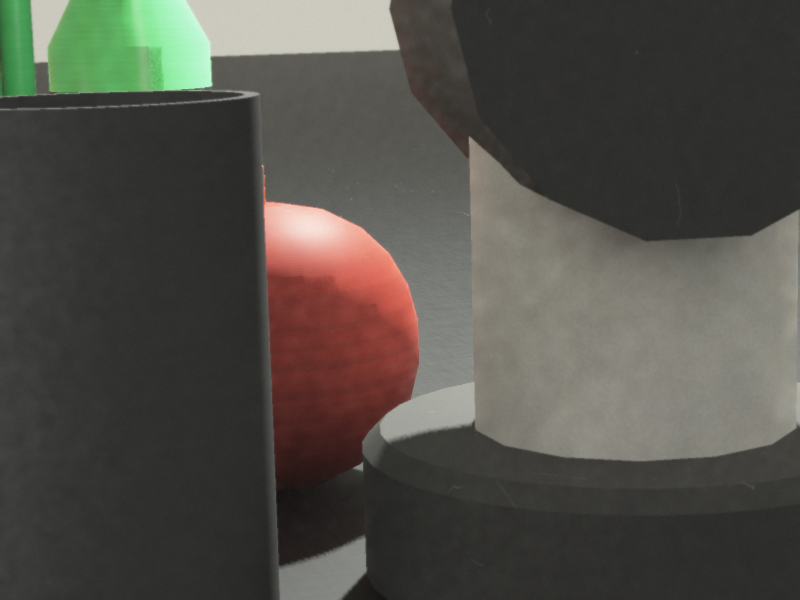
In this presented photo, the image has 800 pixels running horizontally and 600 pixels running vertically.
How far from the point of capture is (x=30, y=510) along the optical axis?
33.6 cm

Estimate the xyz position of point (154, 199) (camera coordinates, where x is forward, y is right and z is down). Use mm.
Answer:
(328, -45, -19)

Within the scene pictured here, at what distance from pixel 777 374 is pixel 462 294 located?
41.8cm

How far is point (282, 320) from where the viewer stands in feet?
1.411

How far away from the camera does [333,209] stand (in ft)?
3.668

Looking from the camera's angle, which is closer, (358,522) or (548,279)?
(548,279)

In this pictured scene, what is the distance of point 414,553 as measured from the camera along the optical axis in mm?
355

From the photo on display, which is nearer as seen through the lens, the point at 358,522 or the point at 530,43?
the point at 530,43

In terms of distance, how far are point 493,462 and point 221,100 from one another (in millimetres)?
89

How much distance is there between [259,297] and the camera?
1.158 ft

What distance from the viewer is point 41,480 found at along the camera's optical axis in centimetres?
33.4

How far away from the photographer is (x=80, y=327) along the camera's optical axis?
1.077ft

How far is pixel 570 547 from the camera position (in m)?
0.332

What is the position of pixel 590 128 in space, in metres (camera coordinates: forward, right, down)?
(0.324, 0.035, -0.031)

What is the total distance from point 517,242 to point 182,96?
0.266ft

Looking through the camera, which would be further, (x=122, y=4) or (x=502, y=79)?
(x=122, y=4)

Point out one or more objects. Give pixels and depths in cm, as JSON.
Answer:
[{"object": "mug", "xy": [135, 349], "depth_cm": 33.1}]

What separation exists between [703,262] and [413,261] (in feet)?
1.762
